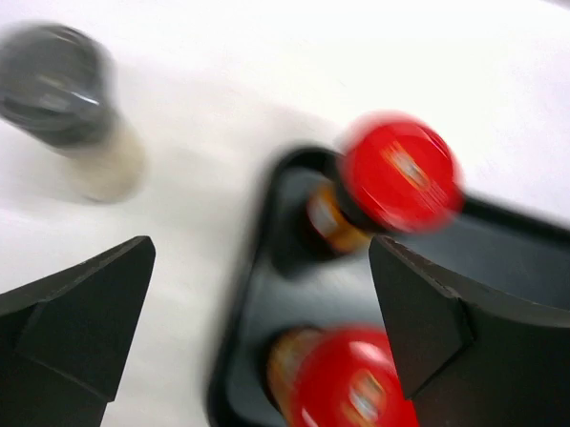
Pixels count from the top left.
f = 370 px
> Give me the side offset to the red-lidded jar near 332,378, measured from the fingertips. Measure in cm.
3.0 cm right
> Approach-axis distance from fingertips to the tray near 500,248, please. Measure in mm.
roughly 105 mm
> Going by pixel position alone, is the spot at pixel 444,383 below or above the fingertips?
below
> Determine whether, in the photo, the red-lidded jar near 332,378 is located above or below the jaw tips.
below
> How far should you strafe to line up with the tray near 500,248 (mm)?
219 mm right
